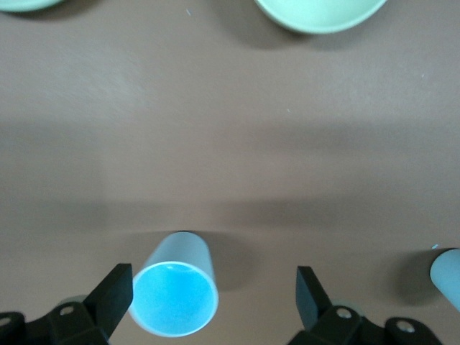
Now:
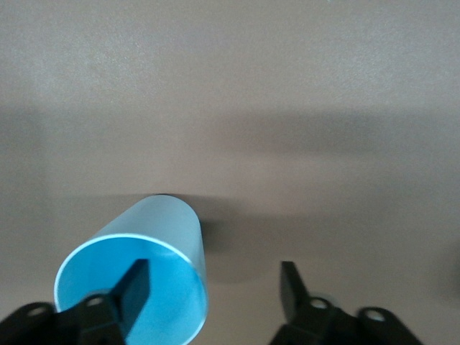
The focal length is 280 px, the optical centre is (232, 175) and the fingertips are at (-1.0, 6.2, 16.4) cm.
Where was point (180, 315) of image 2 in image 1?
[198, 311]
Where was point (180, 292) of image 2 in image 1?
[197, 296]
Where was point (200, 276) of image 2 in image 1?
[213, 284]
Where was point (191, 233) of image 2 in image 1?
[206, 258]
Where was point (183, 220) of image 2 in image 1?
[199, 248]
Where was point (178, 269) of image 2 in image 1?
[196, 280]
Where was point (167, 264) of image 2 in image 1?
[187, 277]
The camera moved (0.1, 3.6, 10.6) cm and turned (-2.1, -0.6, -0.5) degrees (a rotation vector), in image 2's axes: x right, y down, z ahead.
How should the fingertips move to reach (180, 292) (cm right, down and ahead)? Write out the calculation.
In image 1: (197, 296)
Lens distortion: small, but there's too little parallax to triangulate reliably
Estimated depth ≈ 18.3 cm
Right of the camera = (x - centre x) * depth / focal length = (180 - 232) * 18.3 / 280 = -3.4 cm
Down from the camera = (y - centre y) * depth / focal length = (292 - 175) * 18.3 / 280 = 7.6 cm
Offset = (right, down, depth) - fingertips = (-3.4, 7.6, 18.3) - (-1.0, 6.2, 16.4) = (-2.4, 1.4, 1.9) cm
Between the fingers? no
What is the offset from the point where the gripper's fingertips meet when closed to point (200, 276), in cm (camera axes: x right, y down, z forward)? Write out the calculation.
In image 1: (213, 284)
Lens distortion: small, but there's too little parallax to triangulate reliably
Estimated depth ≈ 13.4 cm
Right of the camera = (x - centre x) * depth / focal length = (200 - 232) * 13.4 / 280 = -1.5 cm
Down from the camera = (y - centre y) * depth / focal length = (276 - 175) * 13.4 / 280 = 4.8 cm
Offset = (right, down, depth) - fingertips = (-1.5, 4.8, 13.4) - (-1.0, 6.2, 16.4) = (-0.5, -1.4, -3.0) cm
Between the fingers? maybe
